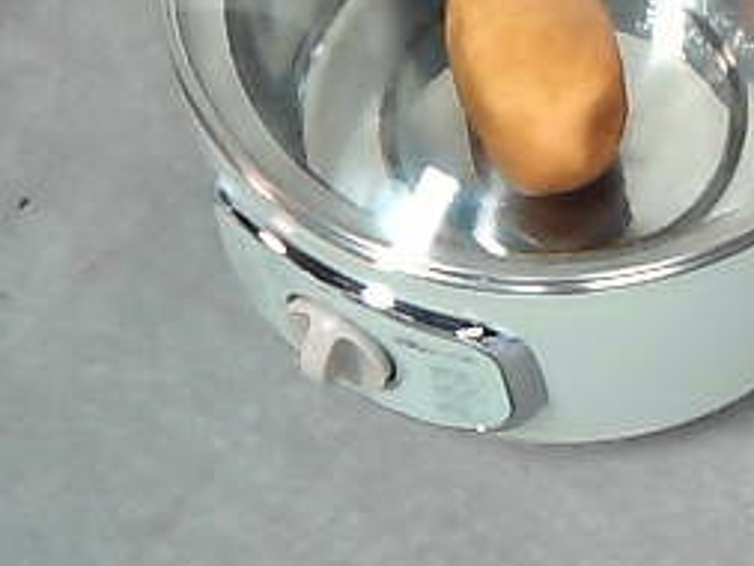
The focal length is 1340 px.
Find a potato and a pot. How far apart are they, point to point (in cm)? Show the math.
Potato: pixel (534, 75), depth ≈ 42.9 cm
Pot: pixel (579, 344), depth ≈ 39.8 cm
Offset across the image ≈ 8.9 cm
Depth offset = 42.9 - 39.8 = 3.1 cm
Total distance = sqrt(offset across the image^2 + depth offset^2) = sqrt(8.9^2 + 3.1^2) = 9.4 cm
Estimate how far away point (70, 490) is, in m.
0.497
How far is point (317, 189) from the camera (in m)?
0.393
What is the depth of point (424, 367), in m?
0.411
